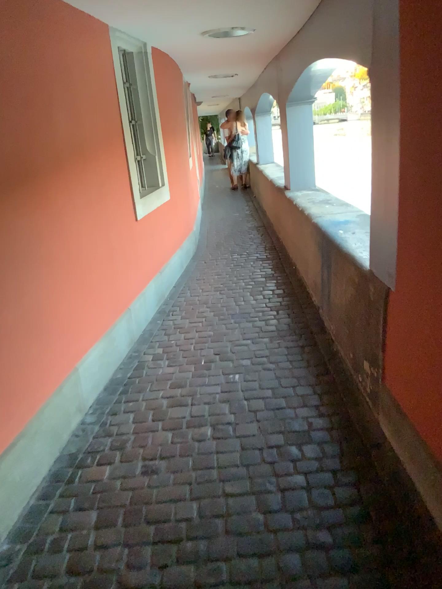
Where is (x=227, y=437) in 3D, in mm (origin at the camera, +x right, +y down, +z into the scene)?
(35, 669, 2193)

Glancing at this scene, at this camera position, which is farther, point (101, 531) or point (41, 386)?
point (41, 386)

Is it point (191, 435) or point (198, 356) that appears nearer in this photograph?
point (191, 435)

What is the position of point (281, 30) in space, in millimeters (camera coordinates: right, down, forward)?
(449, -1905, 3609)

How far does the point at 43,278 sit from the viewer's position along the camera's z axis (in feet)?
7.05

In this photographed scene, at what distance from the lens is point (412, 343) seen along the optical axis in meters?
1.76

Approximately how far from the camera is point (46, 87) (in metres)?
2.26

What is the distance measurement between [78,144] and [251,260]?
8.39 feet

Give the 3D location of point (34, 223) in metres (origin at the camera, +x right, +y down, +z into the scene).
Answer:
(-0.80, -0.28, 2.10)

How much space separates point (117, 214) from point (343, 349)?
1.62m

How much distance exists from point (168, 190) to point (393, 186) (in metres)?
2.80

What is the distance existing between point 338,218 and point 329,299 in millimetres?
591

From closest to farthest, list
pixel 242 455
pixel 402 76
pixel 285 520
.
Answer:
pixel 402 76, pixel 285 520, pixel 242 455

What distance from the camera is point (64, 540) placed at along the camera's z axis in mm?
1725

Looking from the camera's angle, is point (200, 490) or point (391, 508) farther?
point (200, 490)

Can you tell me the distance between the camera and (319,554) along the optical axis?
5.11ft

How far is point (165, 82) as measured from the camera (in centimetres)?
441

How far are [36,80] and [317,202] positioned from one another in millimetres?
2567

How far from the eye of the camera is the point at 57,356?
224 cm

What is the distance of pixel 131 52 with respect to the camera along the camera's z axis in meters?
3.53

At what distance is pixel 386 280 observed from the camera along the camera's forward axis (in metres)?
2.05

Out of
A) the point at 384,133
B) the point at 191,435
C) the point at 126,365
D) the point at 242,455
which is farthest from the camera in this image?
the point at 126,365

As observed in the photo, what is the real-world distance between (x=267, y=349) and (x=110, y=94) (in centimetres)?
187
